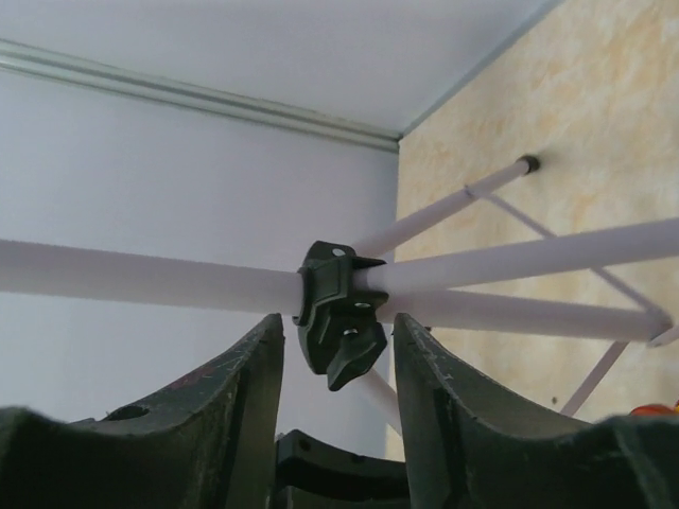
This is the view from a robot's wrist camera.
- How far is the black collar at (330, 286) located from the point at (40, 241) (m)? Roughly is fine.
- 0.60 m.
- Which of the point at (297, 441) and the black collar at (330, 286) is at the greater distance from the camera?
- The point at (297, 441).
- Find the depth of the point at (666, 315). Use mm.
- 259 mm.
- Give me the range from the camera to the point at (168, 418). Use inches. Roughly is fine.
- 3 in.
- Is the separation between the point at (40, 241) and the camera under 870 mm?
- Yes.
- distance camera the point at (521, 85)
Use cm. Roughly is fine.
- 48 cm.
